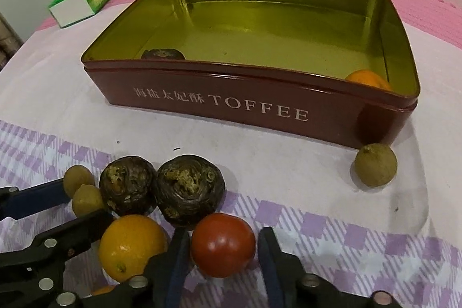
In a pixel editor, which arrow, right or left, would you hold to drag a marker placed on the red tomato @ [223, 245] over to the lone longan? right
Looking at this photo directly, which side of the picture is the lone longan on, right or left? right
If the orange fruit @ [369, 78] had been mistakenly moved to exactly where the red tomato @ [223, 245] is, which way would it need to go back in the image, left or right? right
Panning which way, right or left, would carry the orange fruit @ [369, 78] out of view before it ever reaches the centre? left
